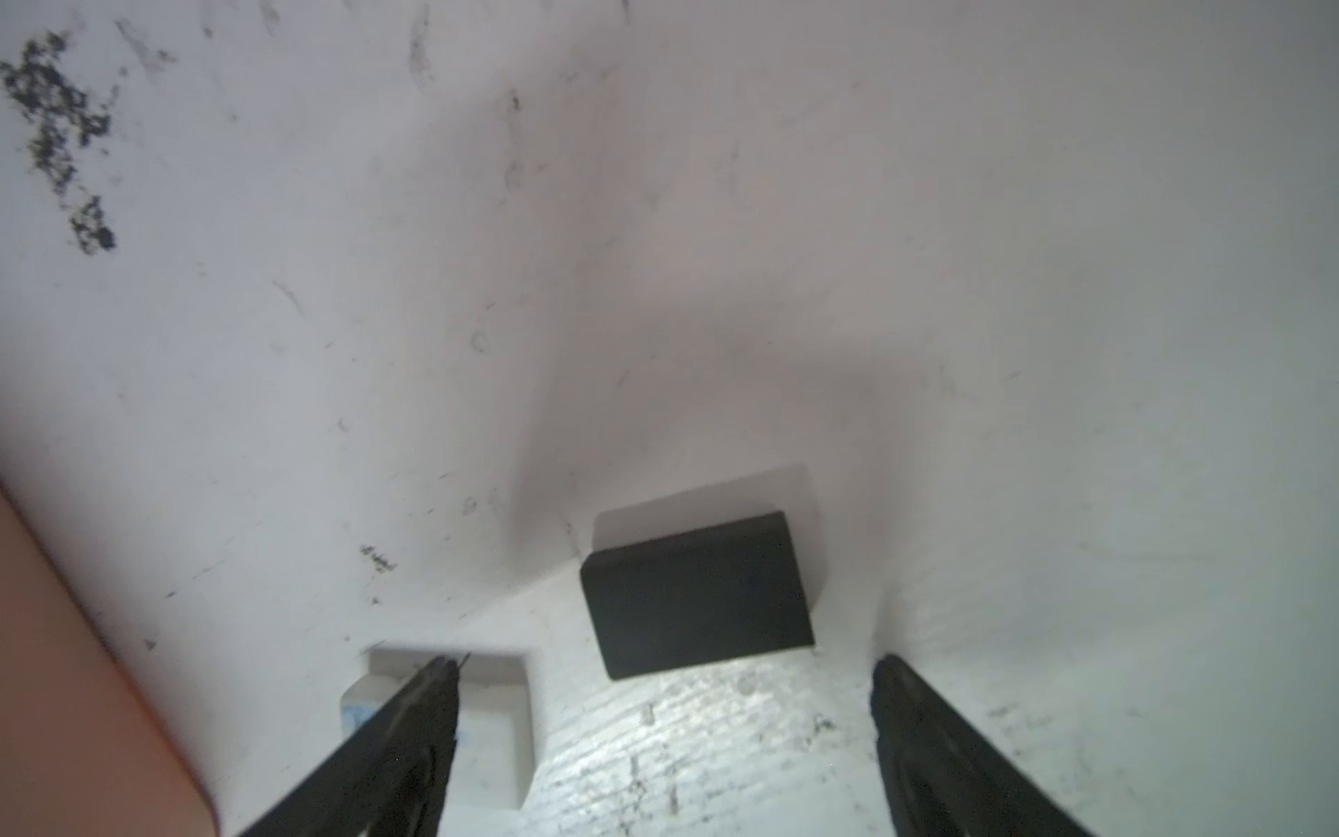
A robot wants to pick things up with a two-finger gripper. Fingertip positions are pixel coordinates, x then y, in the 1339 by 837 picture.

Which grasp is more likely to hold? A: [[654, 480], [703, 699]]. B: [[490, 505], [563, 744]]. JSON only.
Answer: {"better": "A", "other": "misses"}

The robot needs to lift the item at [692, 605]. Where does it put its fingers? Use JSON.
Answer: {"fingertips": [[665, 478], [723, 694]]}

